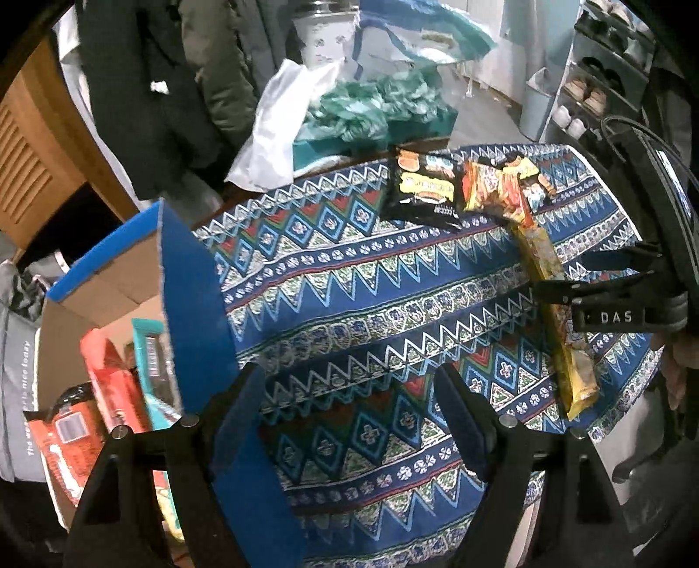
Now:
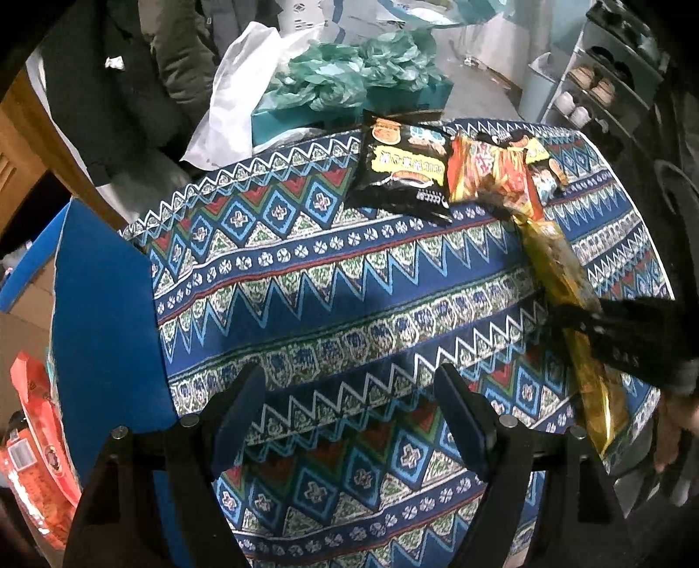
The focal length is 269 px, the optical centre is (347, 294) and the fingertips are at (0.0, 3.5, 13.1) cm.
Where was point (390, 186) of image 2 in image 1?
[414, 203]
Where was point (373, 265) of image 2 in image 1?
[404, 262]
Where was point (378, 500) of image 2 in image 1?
[381, 454]
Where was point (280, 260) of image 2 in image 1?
[335, 258]
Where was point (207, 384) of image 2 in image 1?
[279, 352]
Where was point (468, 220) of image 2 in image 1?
[474, 228]
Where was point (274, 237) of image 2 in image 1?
[328, 242]
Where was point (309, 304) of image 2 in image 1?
[360, 290]
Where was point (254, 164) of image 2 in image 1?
[307, 186]
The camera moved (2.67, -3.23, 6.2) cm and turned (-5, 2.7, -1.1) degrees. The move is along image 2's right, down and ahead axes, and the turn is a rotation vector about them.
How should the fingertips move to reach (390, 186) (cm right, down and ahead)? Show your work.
Same point in image 1: (414, 203)
Lens distortion: too large to triangulate
Estimated depth ≈ 19.6 cm
Right of the camera ≈ 3.3 cm
Down from the camera ≈ -8.4 cm
From the fingertips = (right, down, depth) − fingertips = (3.3, -8.4, 19.6) − (0.0, 3.5, 13.1) = (3.3, -11.9, 6.5) cm
Between the fingers? no
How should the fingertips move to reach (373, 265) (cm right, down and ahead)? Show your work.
Same point in image 1: (404, 262)
Lens distortion: small
With the camera's turn undone = (404, 262) rotated by (5, -2.7, 1.1) degrees = (392, 239)
Parallax in y = 239 − 265 = -26 px
Pixels from centre = 239 − 294 = -55 px
Depth = (focal length × move down − pixels from centre × move ahead) ÷ parallax = (269 × (-3.23) − (-55) × 6.2) ÷ (-26) = (-868.87 − (-341)) ÷ (-26) = -527.87 ÷ (-26) = 20.3 cm
Right of the camera = (x − centre x) × depth ÷ focal length = (373 − 347) × 20.3 ÷ 269 = 2.0 cm
Down from the camera = (y − centre y) × depth ÷ focal length = (265 − 294) × 20.3 ÷ 269 = -2.2 cm
From the fingertips = (right, down, depth) − fingertips = (2.0, -2.2, 20.3) − (0.0, 3.5, 13.1) = (2.0, -5.7, 7.2) cm
Between the fingers? no
